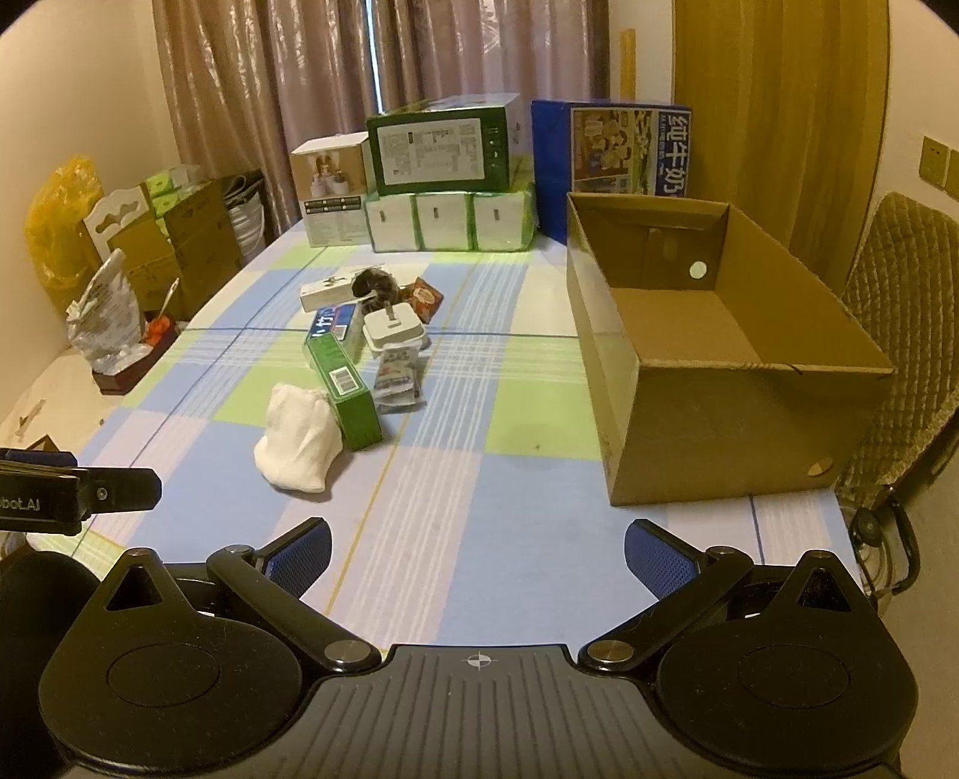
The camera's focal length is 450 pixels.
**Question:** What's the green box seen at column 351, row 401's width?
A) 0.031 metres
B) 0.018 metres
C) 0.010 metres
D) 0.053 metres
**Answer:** A

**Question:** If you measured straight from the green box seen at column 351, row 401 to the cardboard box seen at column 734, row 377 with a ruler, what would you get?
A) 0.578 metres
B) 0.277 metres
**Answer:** B

